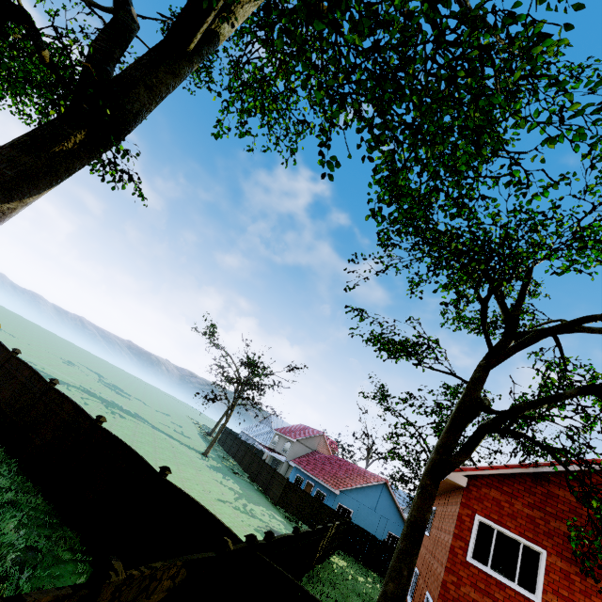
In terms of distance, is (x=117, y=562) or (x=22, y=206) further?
(x=22, y=206)

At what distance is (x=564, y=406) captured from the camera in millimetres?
11891

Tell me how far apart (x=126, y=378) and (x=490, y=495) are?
85.1m

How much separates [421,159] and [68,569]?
11324 millimetres

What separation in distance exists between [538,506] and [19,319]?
88.7 meters

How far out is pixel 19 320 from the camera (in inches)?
2495

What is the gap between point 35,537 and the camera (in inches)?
289

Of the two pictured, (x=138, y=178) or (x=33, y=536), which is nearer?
(x=138, y=178)

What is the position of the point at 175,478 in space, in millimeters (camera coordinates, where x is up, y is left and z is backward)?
(-10971, 7770, -18625)

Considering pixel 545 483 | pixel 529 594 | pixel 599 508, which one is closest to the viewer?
pixel 599 508

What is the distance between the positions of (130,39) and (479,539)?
54.6ft

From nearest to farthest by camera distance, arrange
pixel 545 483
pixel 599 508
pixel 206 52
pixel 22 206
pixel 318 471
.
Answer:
pixel 22 206 → pixel 206 52 → pixel 599 508 → pixel 545 483 → pixel 318 471

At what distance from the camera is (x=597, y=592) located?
28.9ft

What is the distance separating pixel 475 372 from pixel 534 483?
4.54 metres

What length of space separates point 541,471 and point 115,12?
17.4 meters

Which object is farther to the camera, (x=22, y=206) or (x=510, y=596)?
(x=510, y=596)

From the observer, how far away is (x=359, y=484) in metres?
30.4

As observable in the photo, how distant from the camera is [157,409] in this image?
5034cm

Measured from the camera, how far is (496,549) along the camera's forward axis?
989cm

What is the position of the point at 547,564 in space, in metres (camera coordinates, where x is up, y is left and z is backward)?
(-8.18, -7.66, -9.34)

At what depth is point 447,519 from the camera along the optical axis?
12.0 meters

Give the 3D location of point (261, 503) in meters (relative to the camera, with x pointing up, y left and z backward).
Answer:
(-17.24, 3.32, -25.59)

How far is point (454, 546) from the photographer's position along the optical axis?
10.1 meters
